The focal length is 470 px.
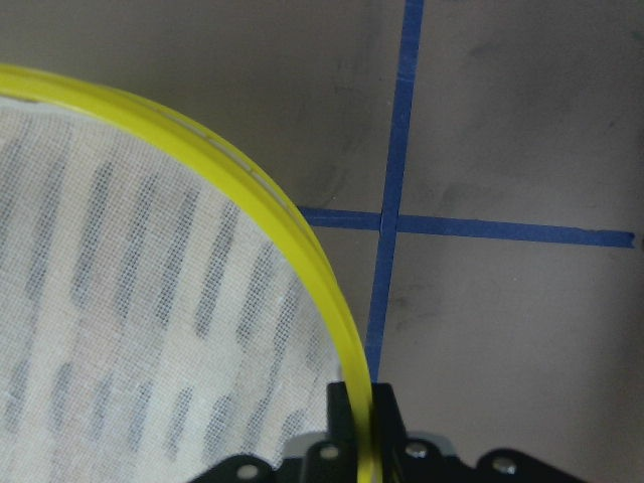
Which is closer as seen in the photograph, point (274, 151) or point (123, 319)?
point (123, 319)

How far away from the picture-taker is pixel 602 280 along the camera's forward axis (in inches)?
11.21

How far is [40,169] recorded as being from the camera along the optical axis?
0.149 metres

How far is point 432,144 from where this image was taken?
255 mm

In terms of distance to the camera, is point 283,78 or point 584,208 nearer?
point 283,78

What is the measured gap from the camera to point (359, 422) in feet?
0.457

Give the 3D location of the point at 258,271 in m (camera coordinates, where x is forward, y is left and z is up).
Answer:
(0.160, 0.024, -0.011)

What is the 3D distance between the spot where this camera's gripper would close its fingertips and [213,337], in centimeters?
5.8

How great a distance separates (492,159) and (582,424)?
0.618ft

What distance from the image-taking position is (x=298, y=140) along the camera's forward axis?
0.246 meters

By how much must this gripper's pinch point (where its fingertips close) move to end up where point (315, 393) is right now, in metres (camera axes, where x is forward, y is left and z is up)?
(0.006, 0.015, 0.005)

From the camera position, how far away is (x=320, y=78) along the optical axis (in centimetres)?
24.1

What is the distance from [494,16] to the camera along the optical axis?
0.245 meters

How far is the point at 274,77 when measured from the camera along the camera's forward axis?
0.239 m

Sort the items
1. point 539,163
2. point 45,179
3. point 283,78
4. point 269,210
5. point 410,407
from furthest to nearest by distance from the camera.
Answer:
point 410,407 > point 539,163 > point 283,78 > point 45,179 > point 269,210

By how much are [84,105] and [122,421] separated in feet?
0.386

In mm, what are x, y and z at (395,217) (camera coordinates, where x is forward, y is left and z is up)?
(261, -38, 12)

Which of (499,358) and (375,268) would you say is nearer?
(375,268)

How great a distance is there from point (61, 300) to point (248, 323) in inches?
2.57

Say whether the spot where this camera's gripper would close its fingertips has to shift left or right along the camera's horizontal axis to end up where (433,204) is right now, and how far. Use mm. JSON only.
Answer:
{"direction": "right", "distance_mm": 49}

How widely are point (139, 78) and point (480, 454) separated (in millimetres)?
301

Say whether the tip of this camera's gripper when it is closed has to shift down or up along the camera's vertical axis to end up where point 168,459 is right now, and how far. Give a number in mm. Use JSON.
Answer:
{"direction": "down", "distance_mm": 24}

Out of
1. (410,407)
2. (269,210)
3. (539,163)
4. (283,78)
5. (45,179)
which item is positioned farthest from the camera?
(410,407)

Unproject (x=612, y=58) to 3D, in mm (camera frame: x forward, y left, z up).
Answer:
(257, -158, 100)

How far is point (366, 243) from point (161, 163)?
137 mm

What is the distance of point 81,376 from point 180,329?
4.1cm

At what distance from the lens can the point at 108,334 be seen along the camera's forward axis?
6.58 inches
